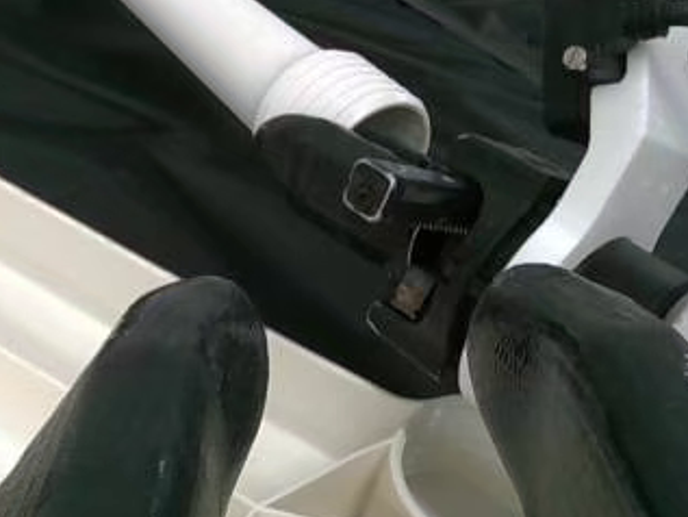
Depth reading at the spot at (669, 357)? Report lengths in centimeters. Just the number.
7.4
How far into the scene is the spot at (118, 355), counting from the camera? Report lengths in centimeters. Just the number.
7.5
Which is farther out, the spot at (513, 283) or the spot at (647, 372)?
spot at (513, 283)
